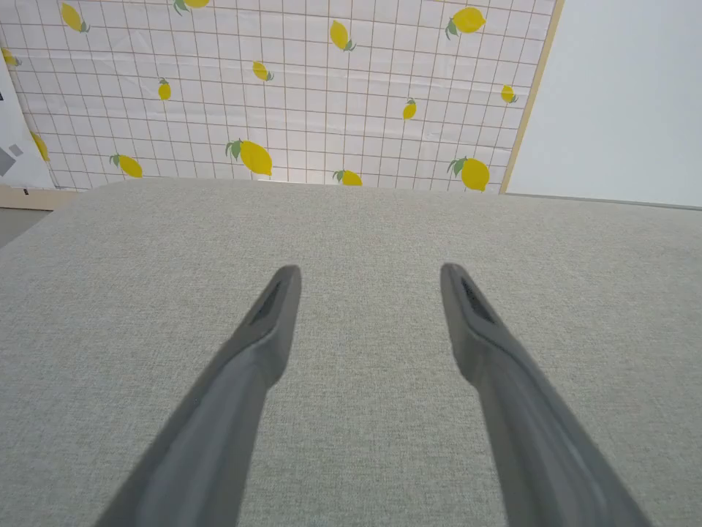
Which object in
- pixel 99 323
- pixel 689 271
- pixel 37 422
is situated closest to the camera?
pixel 37 422

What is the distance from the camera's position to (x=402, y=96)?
788mm

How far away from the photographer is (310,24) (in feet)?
2.330

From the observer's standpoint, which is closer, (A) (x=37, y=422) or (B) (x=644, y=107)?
(A) (x=37, y=422)

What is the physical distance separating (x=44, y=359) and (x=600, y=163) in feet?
4.225

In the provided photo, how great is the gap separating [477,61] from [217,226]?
69.3 cm

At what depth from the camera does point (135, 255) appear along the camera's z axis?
300 mm

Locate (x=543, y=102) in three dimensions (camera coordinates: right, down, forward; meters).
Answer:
(0.517, -0.433, 0.936)

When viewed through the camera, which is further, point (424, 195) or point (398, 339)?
point (424, 195)

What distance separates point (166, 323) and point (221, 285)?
47mm

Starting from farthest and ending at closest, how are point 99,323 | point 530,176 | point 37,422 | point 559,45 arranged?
point 530,176, point 559,45, point 99,323, point 37,422

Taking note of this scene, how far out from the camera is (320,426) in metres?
0.188

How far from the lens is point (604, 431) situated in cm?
18.9

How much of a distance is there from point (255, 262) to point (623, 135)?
1.159 m

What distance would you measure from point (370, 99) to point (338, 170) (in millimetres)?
182

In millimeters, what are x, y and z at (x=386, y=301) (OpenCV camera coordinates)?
(25, 27, 260)

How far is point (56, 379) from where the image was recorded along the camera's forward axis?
0.204 meters

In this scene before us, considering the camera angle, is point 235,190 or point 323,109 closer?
point 235,190

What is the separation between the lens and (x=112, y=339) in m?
0.228

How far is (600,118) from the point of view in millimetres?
960

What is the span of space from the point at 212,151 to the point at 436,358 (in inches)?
32.39

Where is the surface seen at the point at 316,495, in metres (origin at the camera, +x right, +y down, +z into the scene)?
(-0.015, 0.105, 0.164)

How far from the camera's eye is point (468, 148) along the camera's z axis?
856 millimetres
